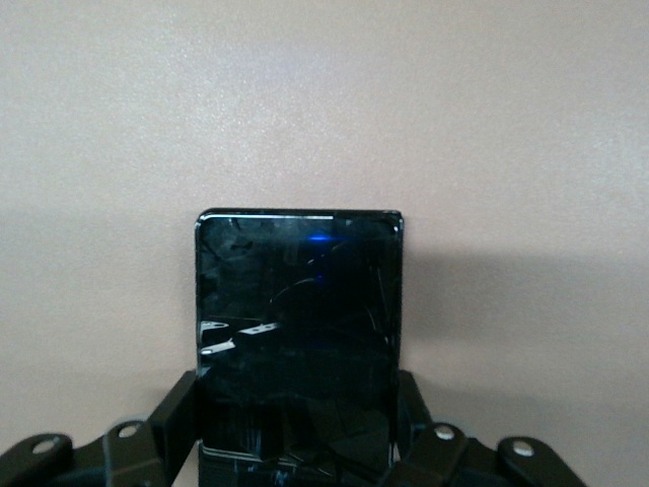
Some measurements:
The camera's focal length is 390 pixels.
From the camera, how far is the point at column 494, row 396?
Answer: Approx. 14.9 cm.
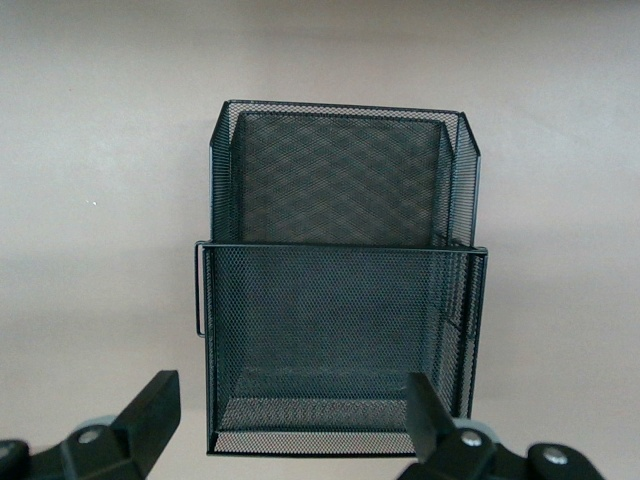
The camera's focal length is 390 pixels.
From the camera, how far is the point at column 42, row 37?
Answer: Approx. 43.7 cm.
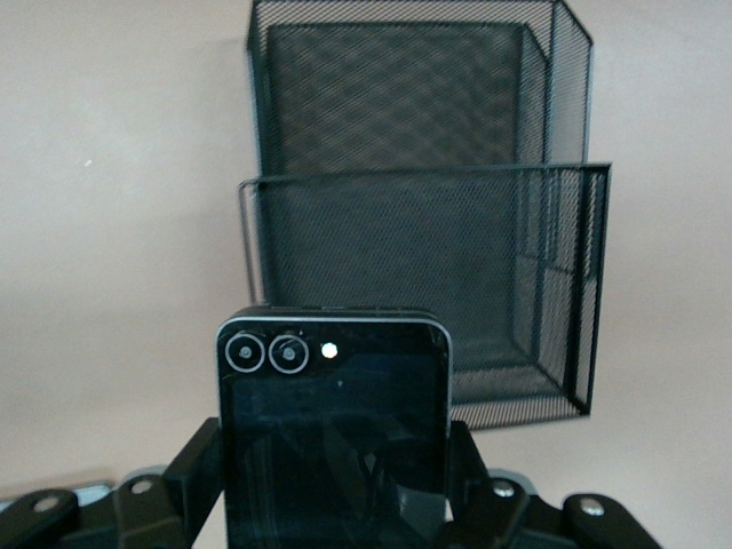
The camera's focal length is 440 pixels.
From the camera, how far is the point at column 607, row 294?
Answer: Approx. 49.7 cm.
